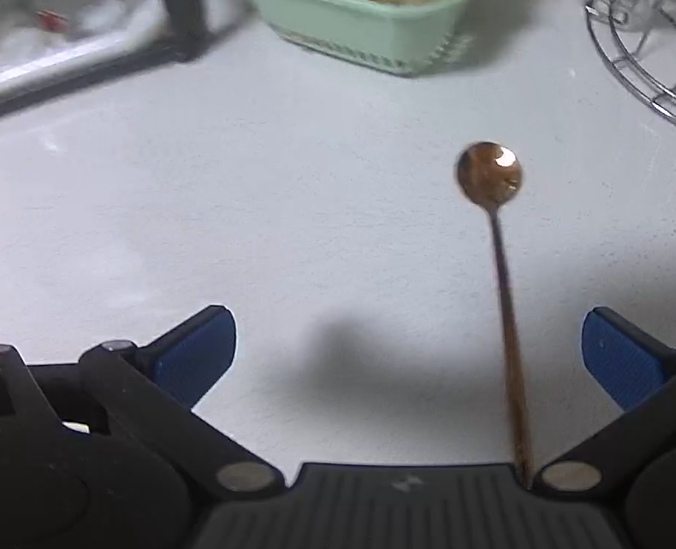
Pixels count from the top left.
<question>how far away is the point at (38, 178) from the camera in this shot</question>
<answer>Approximately 27.4 centimeters.</answer>
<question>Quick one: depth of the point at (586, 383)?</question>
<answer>Approximately 20.5 centimeters.</answer>
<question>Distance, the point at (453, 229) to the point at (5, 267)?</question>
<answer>Approximately 22.4 centimeters.</answer>
